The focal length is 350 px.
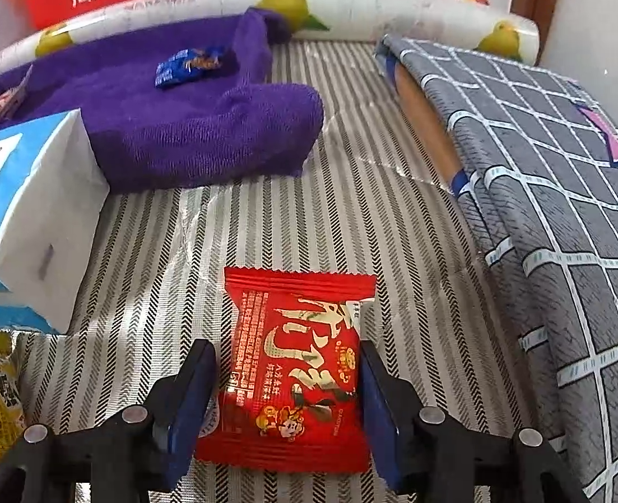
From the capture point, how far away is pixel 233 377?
9.4 cm

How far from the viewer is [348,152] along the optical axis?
19.5cm

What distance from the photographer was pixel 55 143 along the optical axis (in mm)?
108

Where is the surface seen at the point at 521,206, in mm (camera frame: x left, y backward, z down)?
(-87, -120, -18)

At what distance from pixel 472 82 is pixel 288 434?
0.224 m

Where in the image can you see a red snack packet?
(297, 373)

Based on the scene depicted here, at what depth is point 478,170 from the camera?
0.462ft

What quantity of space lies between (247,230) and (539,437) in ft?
0.457

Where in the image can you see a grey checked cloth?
(585, 227)

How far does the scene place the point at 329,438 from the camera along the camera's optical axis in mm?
91

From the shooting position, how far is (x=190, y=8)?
0.830 ft

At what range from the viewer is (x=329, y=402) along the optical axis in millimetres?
93

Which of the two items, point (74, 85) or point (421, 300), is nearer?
point (421, 300)

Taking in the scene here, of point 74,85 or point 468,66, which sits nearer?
point 468,66

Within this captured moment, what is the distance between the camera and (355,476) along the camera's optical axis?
97 mm

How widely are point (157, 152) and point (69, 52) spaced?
25.9 centimetres

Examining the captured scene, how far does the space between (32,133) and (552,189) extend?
24.1cm

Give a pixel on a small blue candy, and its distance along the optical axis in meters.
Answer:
[190,68], 0.230 meters

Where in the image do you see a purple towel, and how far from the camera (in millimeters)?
[187, 127], 145 millimeters

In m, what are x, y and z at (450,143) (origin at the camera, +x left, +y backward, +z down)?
(-0.079, -0.174, -0.059)

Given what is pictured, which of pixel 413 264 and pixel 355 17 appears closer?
pixel 413 264
